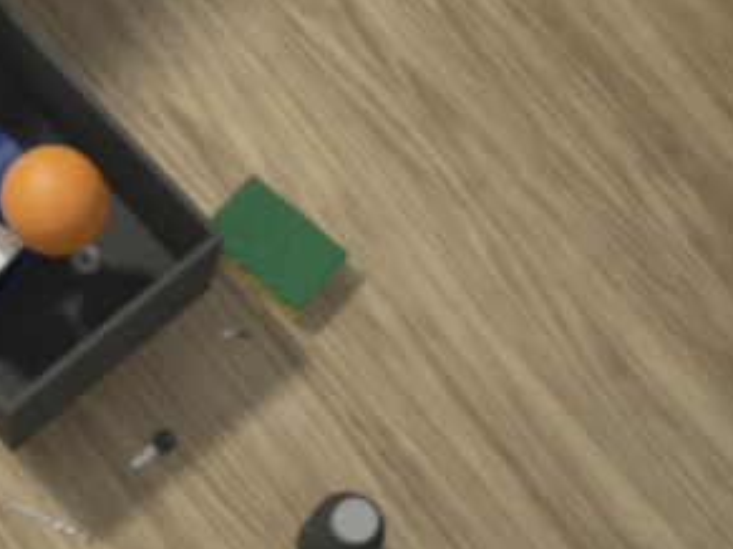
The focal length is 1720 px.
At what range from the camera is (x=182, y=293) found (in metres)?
1.262

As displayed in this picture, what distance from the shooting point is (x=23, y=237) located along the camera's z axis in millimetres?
1185

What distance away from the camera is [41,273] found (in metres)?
1.305

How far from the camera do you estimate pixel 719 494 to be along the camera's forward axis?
4.409 ft
